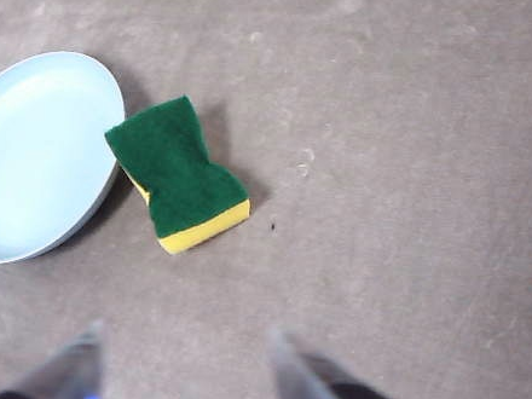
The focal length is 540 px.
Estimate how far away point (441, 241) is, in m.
0.326
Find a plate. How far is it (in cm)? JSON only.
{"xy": [25, 161], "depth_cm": 48.3}
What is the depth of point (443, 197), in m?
0.334
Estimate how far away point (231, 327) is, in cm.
36.0
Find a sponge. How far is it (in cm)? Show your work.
Pixel: (195, 200)
Edge pixels: (147, 110), (212, 235)
Span in the image = sqrt((212 - 147)^2 + (235 - 110)^2) = 141 px
True span ≈ 10.1 cm
Distance from the camera = focal length * true span / span in the image = 540 * 10.1 / 141 = 38.7 cm
